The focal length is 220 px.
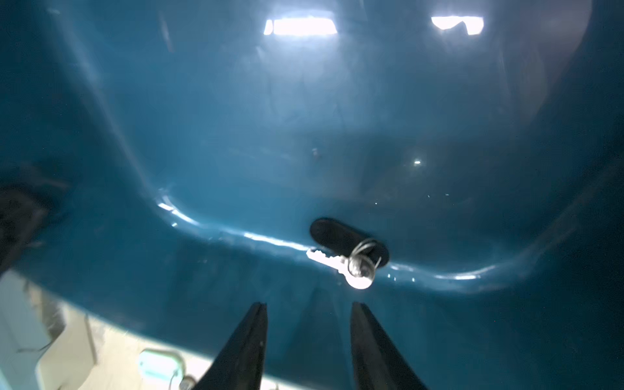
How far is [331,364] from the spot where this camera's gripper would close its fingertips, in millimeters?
29

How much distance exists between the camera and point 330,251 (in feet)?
0.41

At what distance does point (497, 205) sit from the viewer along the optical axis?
0.313ft

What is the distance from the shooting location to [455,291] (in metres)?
0.12

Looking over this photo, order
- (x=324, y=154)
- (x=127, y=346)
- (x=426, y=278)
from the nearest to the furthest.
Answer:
(x=324, y=154) → (x=426, y=278) → (x=127, y=346)

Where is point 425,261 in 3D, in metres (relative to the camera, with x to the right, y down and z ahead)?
(0.064, 0.035, 0.120)

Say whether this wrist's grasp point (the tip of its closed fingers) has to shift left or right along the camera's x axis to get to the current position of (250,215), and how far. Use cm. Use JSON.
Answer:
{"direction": "left", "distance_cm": 3.5}

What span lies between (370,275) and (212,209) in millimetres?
98

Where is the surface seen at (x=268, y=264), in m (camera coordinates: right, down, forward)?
(-0.024, 0.040, 0.133)

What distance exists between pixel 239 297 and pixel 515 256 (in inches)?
5.53

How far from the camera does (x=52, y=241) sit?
10.6 cm

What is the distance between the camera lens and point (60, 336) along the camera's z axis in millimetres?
187

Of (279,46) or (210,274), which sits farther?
(210,274)

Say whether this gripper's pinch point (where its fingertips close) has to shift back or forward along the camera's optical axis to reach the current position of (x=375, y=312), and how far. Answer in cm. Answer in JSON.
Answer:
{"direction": "forward", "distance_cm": 2.4}

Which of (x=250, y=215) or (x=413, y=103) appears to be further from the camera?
(x=250, y=215)

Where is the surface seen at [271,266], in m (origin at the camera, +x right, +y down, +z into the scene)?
(-0.022, 0.042, 0.133)

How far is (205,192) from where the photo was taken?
0.416ft

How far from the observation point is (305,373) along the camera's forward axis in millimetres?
101

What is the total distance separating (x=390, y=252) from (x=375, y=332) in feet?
0.18

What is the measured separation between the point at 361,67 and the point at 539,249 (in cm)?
11.0

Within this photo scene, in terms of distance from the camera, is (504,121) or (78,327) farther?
(78,327)

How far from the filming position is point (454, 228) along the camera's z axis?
0.352 ft

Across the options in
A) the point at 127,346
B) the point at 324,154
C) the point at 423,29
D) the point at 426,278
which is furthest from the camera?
the point at 127,346

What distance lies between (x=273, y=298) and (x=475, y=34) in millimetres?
136

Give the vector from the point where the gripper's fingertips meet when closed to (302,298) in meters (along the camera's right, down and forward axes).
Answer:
(-0.004, 0.004, 0.028)

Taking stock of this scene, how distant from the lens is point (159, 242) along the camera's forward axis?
0.13m

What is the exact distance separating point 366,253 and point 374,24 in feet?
0.31
